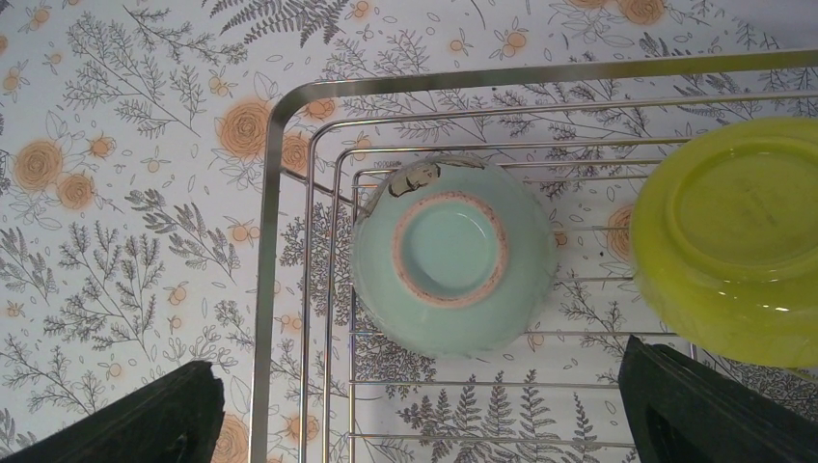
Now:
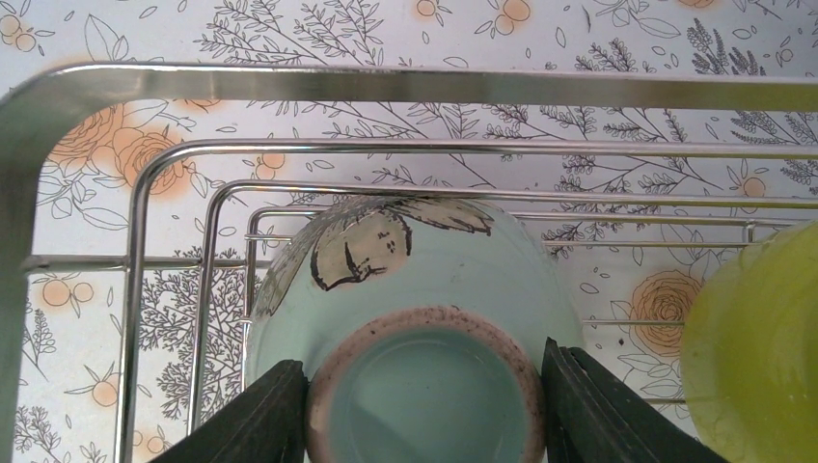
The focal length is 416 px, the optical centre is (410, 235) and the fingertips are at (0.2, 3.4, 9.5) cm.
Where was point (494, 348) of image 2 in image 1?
[479, 209]
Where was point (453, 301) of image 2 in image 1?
[459, 189]
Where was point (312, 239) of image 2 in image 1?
[388, 181]
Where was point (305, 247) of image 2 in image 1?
[385, 185]
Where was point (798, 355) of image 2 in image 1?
[671, 207]
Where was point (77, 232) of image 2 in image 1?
[251, 197]
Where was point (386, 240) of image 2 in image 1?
[427, 172]
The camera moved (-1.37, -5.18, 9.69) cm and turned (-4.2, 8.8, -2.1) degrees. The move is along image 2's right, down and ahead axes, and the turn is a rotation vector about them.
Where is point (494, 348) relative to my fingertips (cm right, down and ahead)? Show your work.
Same point in image 1: (479, 209)
Lens distortion: small
Corrected for the turn = (479, 209) rotated by (4.2, -8.8, 2.1) degrees = (416, 180)
Disparity in y = 180 - 348 = -168 px
Pixels from centre = 180 - 235 = -55 px
Depth = (focal length * move down - pixels from centre * move ahead) / disparity = (416 * (-5.18) - (-55) * 9.69) / (-168) = (-2154.88 - (-532.95)) / (-168) = -1621.93 / (-168) = 9.7 cm
Right of the camera = (x - centre x) * depth / focal length = (494 - 410) * 9.7 / 416 = 2.0 cm
Down from the camera = (y - centre y) * depth / focal length = (348 - 235) * 9.7 / 416 = 2.6 cm
From the fingertips = (right, down, depth) - fingertips = (2.0, 2.6, 9.7) - (0.2, 3.4, 9.5) = (1.8, -0.8, 0.2) cm
Would closing now pinch that exact spot? yes
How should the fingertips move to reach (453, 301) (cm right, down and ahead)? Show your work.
Same point in image 1: (459, 189)
Lens distortion: small
Corrected for the turn = (459, 189) rotated by (4.2, -8.8, 2.1) degrees = (397, 159)
Disparity in y = 159 - 301 = -142 px
Pixels from centre = 159 - 235 = -76 px
Depth = (focal length * move down - pixels from centre * move ahead) / disparity = (416 * (-5.18) - (-76) * 9.69) / (-142) = (-2154.88 - (-736.44)) / (-142) = -1418.44 / (-142) = 10.0 cm
Right of the camera = (x - centre x) * depth / focal length = (453 - 410) * 10.0 / 416 = 1.0 cm
Down from the camera = (y - centre y) * depth / focal length = (301 - 235) * 10.0 / 416 = 1.6 cm
From the fingertips = (right, down, depth) - fingertips = (1.0, 1.6, 10.0) - (0.2, 3.4, 9.5) = (0.8, -1.8, 0.5) cm
Would closing now pinch that exact spot? maybe
